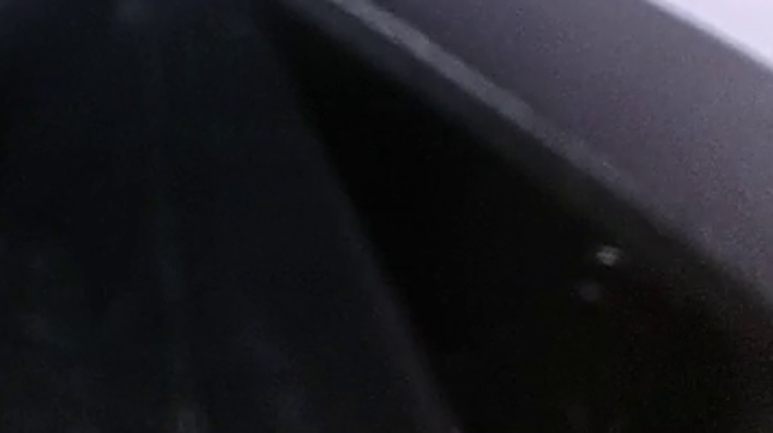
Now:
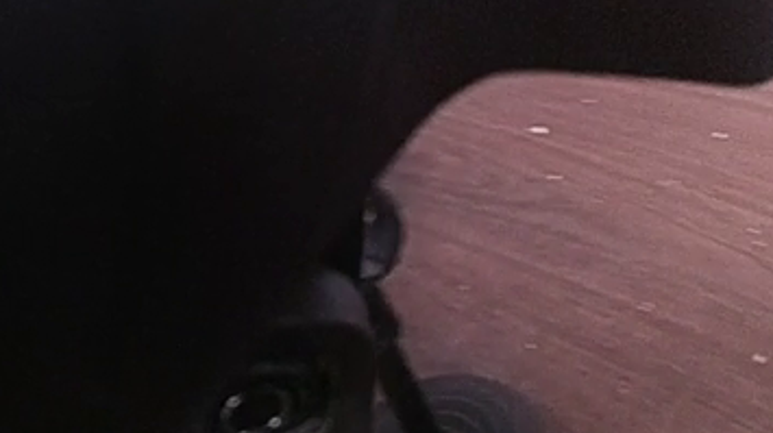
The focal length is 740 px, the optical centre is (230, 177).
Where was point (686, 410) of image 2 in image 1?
out of view
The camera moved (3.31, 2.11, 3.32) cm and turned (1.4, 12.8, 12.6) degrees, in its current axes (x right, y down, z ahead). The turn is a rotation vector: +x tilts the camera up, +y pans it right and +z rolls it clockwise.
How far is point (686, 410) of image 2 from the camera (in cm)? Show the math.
Same point in image 1: out of view, so can't triangulate
Depth ≈ 31.2 cm
